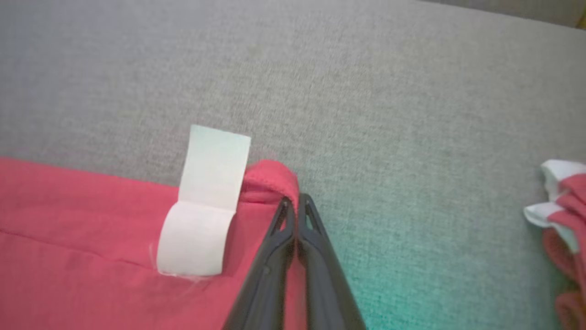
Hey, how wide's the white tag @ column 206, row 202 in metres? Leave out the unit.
0.026
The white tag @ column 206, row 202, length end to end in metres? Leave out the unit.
0.063
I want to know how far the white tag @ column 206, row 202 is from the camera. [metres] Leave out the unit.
0.099
